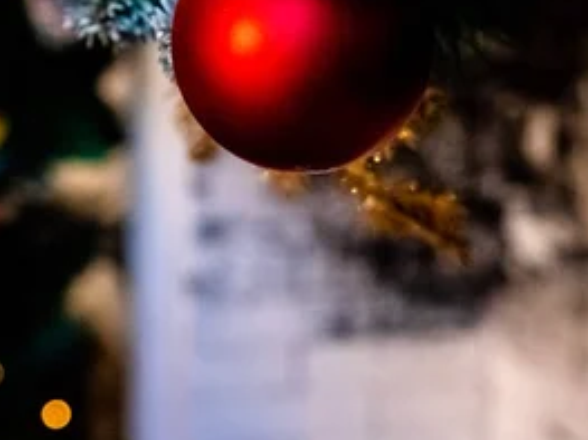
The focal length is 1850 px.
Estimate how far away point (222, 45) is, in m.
0.52
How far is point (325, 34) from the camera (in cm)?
50.9
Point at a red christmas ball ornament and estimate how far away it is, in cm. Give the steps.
Pixel: (300, 45)
Opposite edges: (175, 12), (425, 83)
Size in the image = √((425 - 175)² + (83 - 12)²) = 260 px
Real size ≈ 7.3 cm
Distance = focal length × real size / size in the image = 1850 × 7.3 / 260 = 51.9 cm
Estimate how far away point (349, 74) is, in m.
0.51
